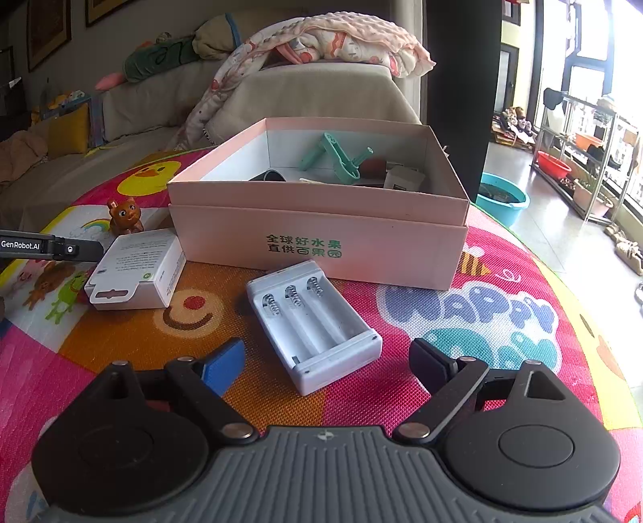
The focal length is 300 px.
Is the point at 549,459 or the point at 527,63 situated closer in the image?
the point at 549,459

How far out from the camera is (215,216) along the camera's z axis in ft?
0.621

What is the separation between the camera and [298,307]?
172 mm

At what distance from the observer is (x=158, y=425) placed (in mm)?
52

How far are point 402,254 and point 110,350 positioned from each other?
0.202 metres

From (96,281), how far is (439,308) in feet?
0.790

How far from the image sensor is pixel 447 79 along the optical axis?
0.740m

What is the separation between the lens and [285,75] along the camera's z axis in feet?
1.335

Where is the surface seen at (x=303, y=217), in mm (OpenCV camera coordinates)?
(-13, -33, 178)

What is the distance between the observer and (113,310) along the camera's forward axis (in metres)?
0.181

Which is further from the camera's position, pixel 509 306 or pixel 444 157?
pixel 444 157

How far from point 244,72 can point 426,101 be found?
24.28 inches

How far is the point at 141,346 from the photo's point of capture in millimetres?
161

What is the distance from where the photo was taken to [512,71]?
234.7cm

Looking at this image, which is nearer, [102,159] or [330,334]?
[330,334]

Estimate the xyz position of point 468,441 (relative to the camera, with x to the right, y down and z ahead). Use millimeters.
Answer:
(28, 34, 48)

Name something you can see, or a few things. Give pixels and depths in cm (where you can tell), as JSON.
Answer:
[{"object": "white packet box", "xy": [134, 267], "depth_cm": 18.0}, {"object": "pink open box", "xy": [322, 225], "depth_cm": 17.9}, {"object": "teal clip", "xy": [339, 156], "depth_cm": 30.8}, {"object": "patterned blanket", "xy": [322, 44], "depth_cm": 40.3}, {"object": "teal basin", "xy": [503, 196]}, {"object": "white battery holder", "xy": [312, 322], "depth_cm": 16.4}]

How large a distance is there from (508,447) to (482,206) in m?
1.349
